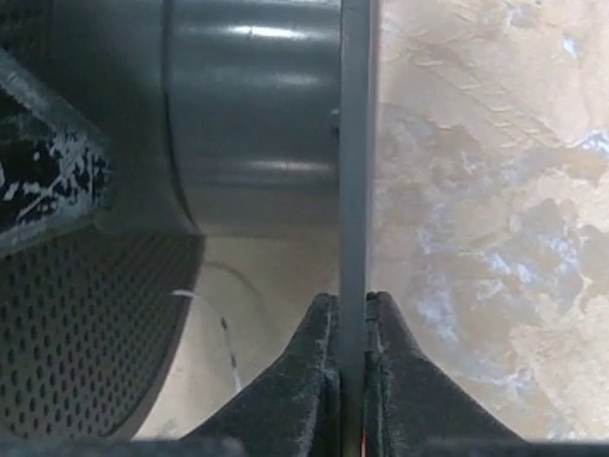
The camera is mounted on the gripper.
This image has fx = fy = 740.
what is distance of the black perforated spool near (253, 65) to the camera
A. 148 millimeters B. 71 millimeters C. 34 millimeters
A
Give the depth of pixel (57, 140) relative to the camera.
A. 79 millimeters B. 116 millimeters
B
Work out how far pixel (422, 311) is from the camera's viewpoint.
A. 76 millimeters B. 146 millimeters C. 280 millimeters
C
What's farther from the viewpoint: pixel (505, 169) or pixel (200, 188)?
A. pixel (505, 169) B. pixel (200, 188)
A
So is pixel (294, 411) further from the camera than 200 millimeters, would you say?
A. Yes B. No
B
